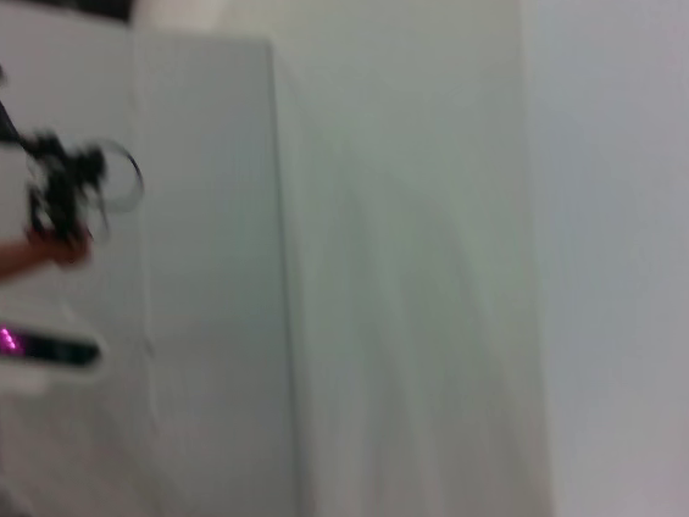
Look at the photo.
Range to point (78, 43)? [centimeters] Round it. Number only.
185
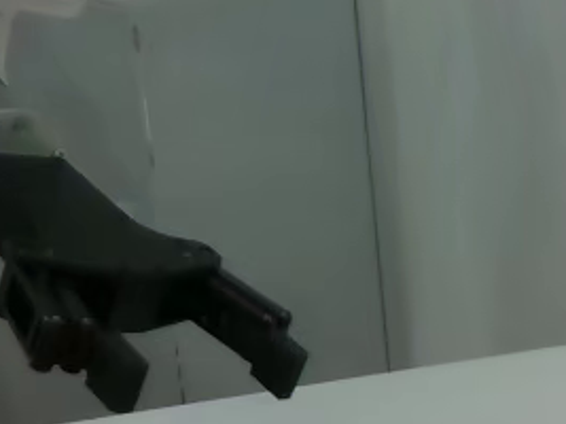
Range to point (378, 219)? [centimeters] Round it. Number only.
214
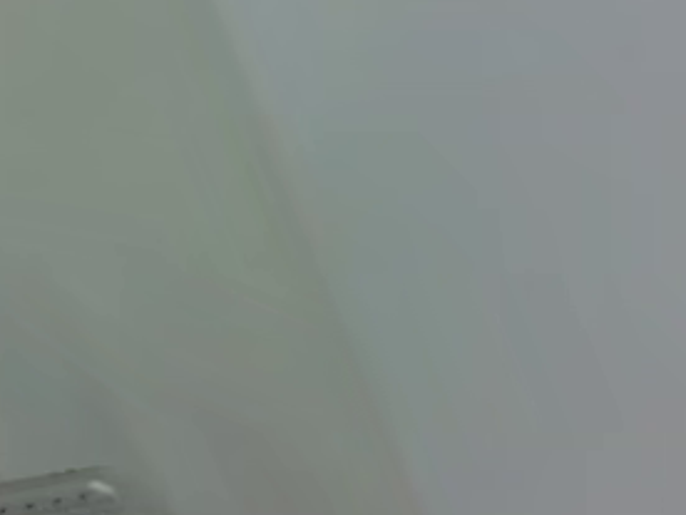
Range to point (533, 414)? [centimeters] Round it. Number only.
77
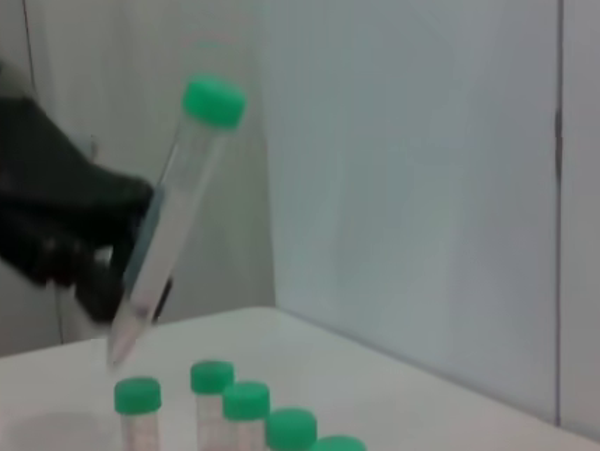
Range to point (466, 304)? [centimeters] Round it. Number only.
66
